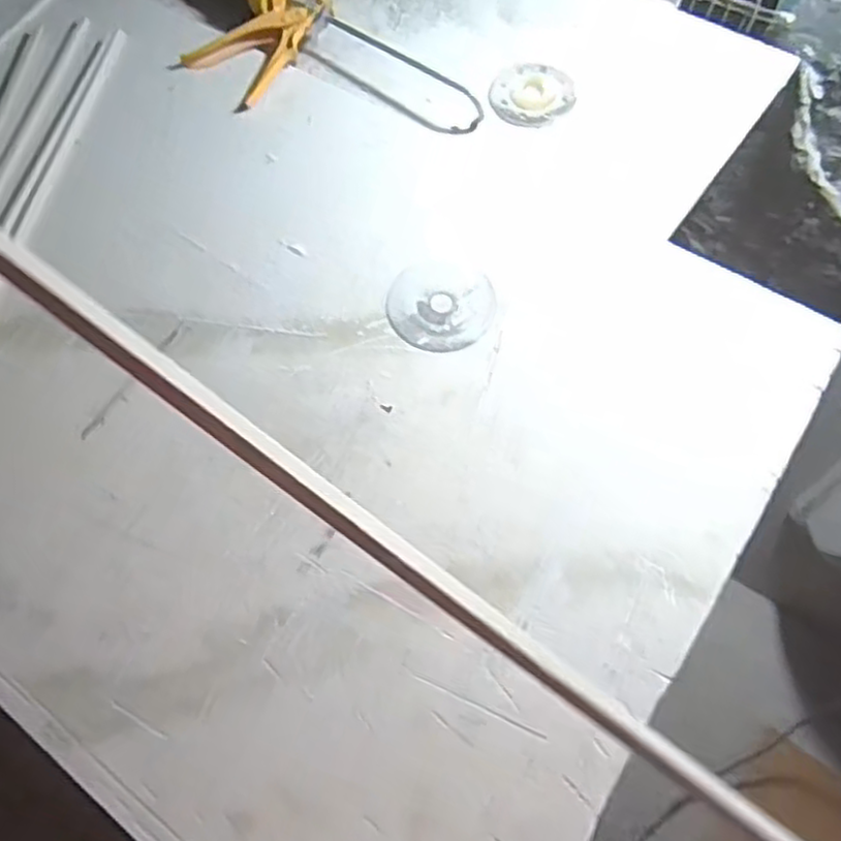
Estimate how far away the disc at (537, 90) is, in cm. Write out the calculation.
Edges: (488, 94), (576, 94)
True span ≈ 9.2 cm
Span in the image = 576 - 488 = 88 px
Focal length ≈ 720 px
Distance = focal length · true span / span in the image = 720 · 9.2 / 88 = 75.3 cm
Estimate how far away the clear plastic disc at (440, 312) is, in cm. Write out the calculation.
Edges: (384, 307), (496, 307)
True span ≈ 10.0 cm
Span in the image = 496 - 384 = 112 px
Distance = focal length · true span / span in the image = 720 · 10.0 / 112 = 64.3 cm
